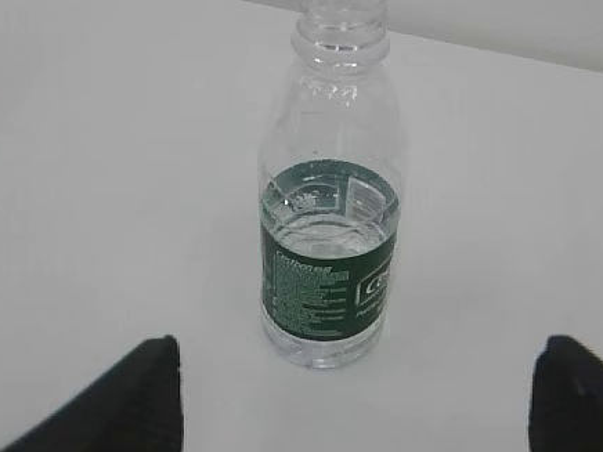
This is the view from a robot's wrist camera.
[request] Guess how far point (440,216) is from the lens. [centimetres]
[reply] 40.0 cm.
[request] Give me the depth of the bottle at (331,250). [centimetres]
[reply] 26.5 cm.
[request] Point (587,105) vs point (296,155): is the first one farther from the camera? Answer yes or no.
[reply] Yes.
[request] How much distance separates the camera from point (39,68)? [centimetres]
[reply] 49.0 cm.
[request] In this picture, how far from the camera is point (517,304)? [centimetres]
[reply] 35.2 cm.
[request] What's the camera depth reading for point (454,333)? [centimetres]
[reply] 33.8 cm.
[request] How much distance separates the camera from point (130,415)? [centimetres]
[reply] 9.6 cm.
[request] need distance point (454,333) to the bottle at (331,250)
[centimetres]
[reply] 10.8 cm.
